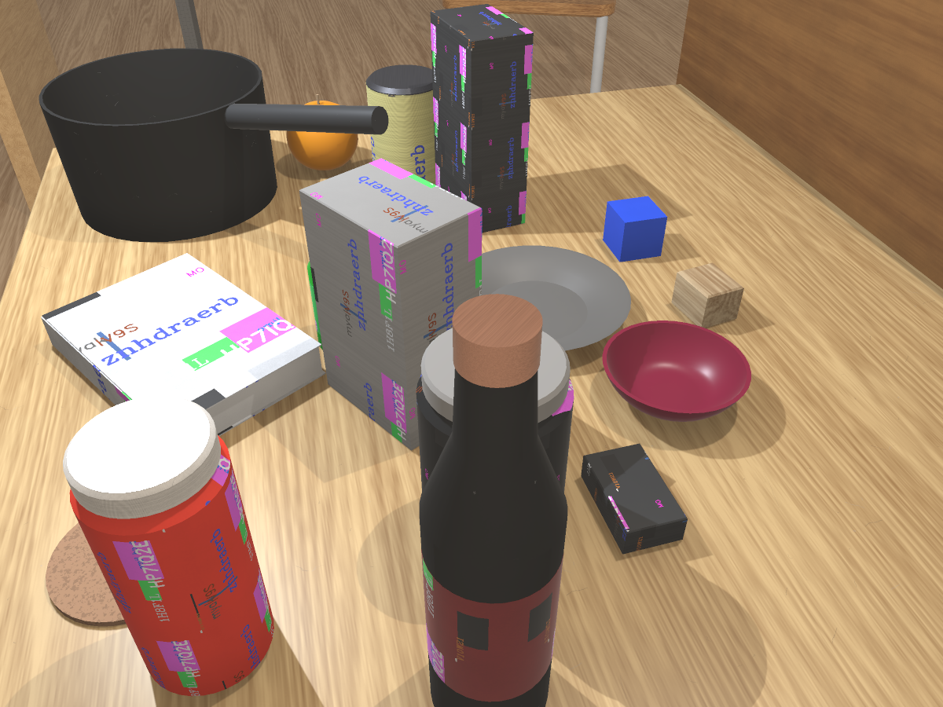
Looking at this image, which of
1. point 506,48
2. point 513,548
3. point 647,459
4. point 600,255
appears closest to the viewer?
point 513,548

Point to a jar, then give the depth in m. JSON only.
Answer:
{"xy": [172, 540], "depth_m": 0.331}

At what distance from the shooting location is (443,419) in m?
0.402

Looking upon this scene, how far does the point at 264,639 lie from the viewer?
0.414m

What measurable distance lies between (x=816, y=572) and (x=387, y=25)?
3299 mm

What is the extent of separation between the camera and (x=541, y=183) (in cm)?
84.7

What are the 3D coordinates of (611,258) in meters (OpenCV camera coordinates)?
(0.127, -0.086, 0.731)

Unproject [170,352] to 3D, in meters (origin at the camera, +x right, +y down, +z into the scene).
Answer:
(-0.216, -0.001, 0.581)

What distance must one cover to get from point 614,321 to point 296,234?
0.322 meters

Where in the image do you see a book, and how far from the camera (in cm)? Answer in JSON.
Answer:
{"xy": [185, 342], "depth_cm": 58.9}

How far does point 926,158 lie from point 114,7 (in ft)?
12.295

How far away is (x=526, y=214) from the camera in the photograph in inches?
31.33

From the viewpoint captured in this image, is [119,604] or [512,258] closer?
[119,604]

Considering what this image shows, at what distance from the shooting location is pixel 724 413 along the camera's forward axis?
0.570 m

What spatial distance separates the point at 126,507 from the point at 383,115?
0.414m

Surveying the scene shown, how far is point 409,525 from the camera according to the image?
0.493 meters

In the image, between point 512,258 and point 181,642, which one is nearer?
point 181,642

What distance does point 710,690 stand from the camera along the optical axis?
409 mm

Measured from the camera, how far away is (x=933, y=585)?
45.8 centimetres
